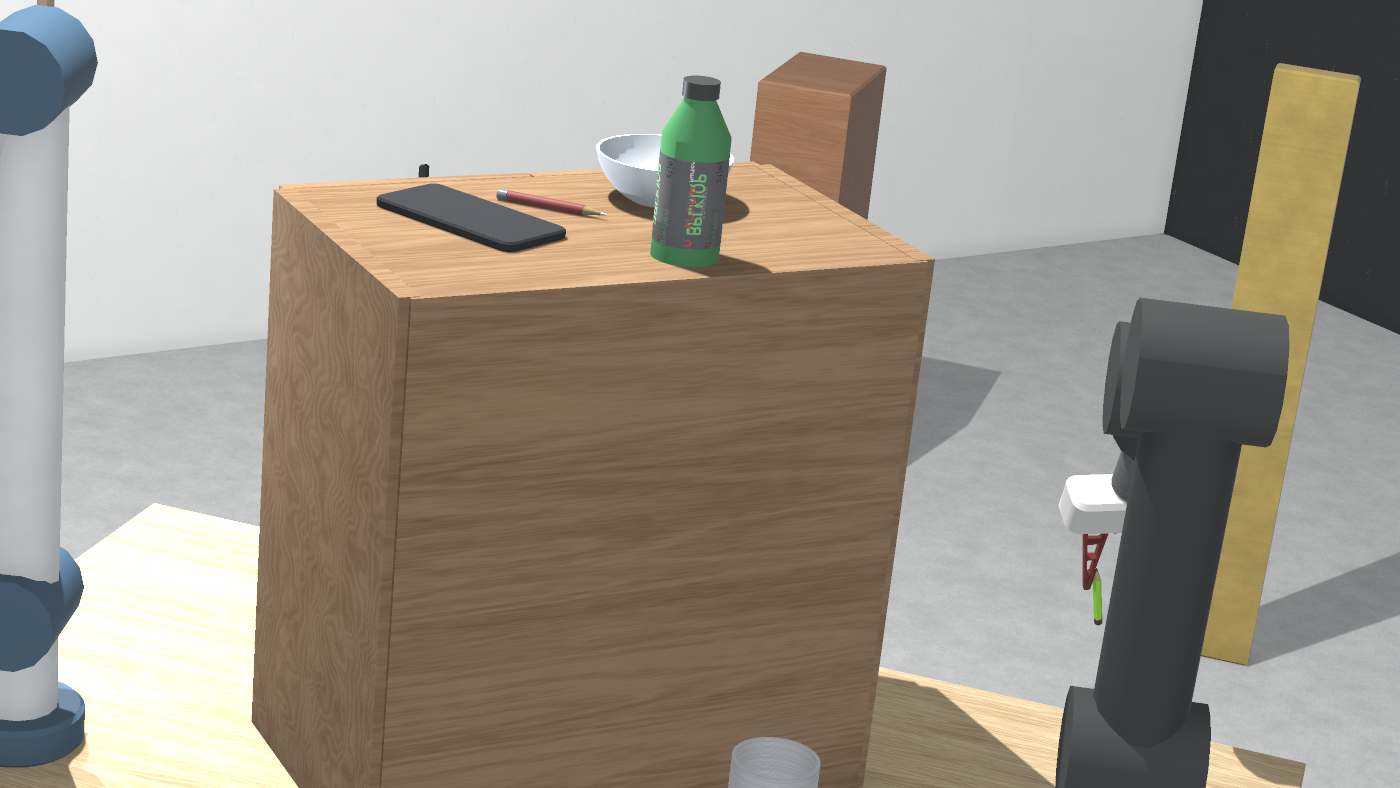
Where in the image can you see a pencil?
[1097, 599]

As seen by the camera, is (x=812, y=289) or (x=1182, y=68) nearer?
(x=812, y=289)

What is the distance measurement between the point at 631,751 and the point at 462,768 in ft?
0.516

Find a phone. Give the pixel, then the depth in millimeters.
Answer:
(471, 217), 2127 millimeters

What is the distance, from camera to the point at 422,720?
2.089 m

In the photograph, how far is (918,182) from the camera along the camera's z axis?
20.135ft

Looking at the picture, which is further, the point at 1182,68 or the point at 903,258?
the point at 1182,68

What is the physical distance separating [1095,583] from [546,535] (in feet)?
2.376

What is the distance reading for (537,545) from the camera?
2.081 m

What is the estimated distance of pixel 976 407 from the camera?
17.457 ft

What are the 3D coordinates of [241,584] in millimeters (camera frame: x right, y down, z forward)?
(-464, 193, 2615)

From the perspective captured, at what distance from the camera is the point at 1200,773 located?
213.5 centimetres

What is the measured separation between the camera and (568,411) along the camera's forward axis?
2.049 meters

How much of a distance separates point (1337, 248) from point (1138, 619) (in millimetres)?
4286

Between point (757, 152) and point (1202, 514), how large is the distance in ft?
7.859

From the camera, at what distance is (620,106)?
18.308ft

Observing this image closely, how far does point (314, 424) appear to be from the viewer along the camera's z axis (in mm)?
2134

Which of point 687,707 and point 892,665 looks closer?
point 687,707

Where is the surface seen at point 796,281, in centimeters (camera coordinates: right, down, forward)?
(7.9, -9.2, 210.9)
